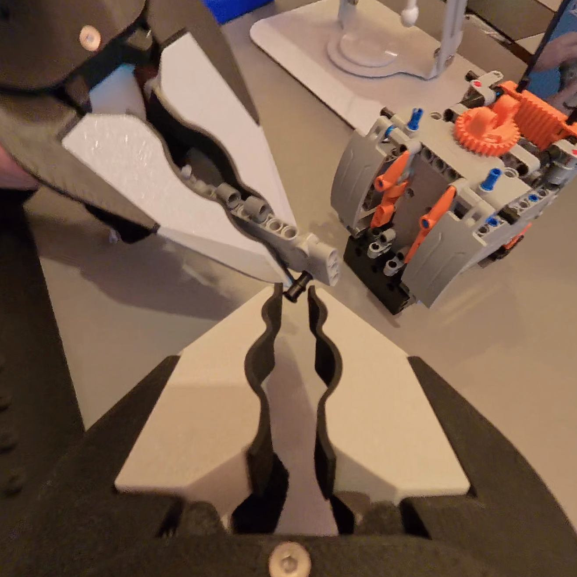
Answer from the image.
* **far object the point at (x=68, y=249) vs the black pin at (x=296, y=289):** the point at (x=68, y=249)
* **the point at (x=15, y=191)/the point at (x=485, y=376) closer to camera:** the point at (x=485, y=376)
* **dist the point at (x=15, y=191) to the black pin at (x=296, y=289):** 0.217 meters
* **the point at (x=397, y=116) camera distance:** 0.186 meters
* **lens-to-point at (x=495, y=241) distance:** 0.198 meters
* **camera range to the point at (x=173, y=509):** 0.057 meters
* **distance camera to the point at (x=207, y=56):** 0.148 meters
